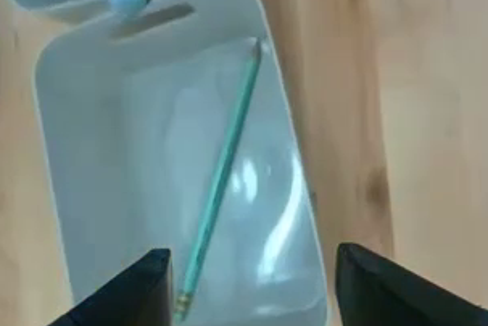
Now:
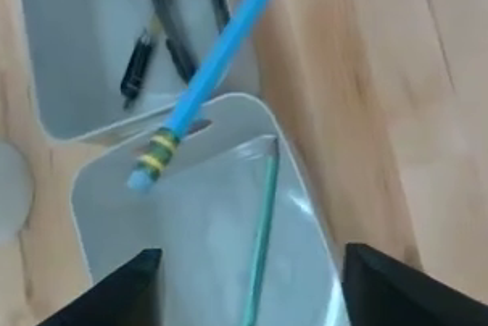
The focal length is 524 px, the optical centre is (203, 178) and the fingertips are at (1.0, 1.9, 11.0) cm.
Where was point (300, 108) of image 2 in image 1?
[287, 12]
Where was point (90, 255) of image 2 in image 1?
[50, 140]
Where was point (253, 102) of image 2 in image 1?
out of view
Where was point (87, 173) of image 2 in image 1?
[54, 50]
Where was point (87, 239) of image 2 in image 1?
[48, 122]
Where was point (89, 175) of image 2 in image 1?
[55, 52]
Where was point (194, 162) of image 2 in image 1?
[168, 59]
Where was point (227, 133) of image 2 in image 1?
[209, 27]
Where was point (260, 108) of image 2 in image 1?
out of view
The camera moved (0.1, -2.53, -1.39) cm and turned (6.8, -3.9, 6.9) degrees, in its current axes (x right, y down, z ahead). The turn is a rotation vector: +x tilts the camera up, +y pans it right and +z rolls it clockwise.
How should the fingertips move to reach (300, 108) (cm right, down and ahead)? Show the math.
In image 1: (287, 12)
Lens distortion: small
Corrected for the turn = (287, 12) rotated by (-6.8, 3.9, -6.9) degrees = (304, 66)
Shift in y = 66 - 108 = -42 px
Pixels from centre = 66 - 178 = -112 px
Depth = (focal length · move down - pixels from centre · move ahead) / shift = (524 · (-2.53) - (-112) · (-1.39)) / (-42) = (-1325.72 - 155.68) / (-42) = -1481.4 / (-42) = 35.3 cm
Right of the camera = (x - centre x) · depth / focal length = (300 - 203) · 35.3 / 524 = 6.5 cm
Down from the camera = (y - centre y) · depth / focal length = (108 - 178) · 35.3 / 524 = -4.7 cm
From the fingertips = (right, down, depth) - fingertips = (6.5, -4.7, 35.3) - (1.0, 1.9, 11.0) = (5.5, -6.6, 24.3) cm
Between the fingers? no
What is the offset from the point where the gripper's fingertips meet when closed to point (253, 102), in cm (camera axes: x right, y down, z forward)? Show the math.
In image 1: out of view, so can't triangulate
Depth ≈ 28.8 cm
Right of the camera = (x - centre x) · depth / focal length = (253 - 203) · 28.8 / 524 = 2.7 cm
Down from the camera = (y - centre y) · depth / focal length = (102 - 178) · 28.8 / 524 = -4.2 cm
From the fingertips = (right, down, depth) - fingertips = (2.7, -4.2, 28.8) - (1.0, 1.9, 11.0) = (1.7, -6.1, 17.8) cm
Between the fingers? no
